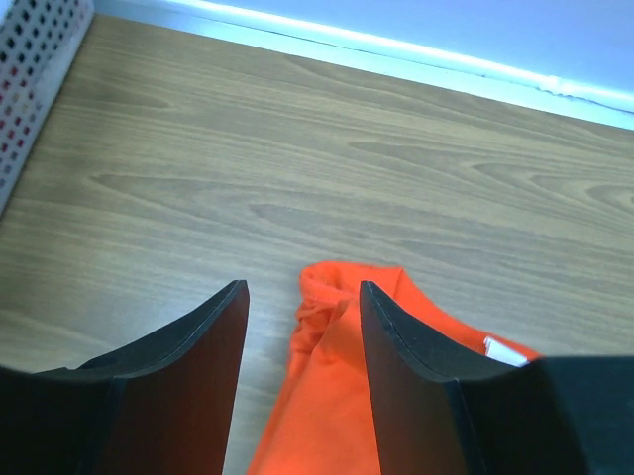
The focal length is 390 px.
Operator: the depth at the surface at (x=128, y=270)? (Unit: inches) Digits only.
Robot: 10.8
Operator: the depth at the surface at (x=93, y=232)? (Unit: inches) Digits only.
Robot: 11.1
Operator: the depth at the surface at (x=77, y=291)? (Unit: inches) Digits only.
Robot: 10.6
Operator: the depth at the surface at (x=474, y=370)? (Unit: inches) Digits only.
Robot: 2.6
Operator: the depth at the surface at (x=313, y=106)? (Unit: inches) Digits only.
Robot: 12.3
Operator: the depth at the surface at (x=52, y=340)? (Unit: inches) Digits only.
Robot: 10.3
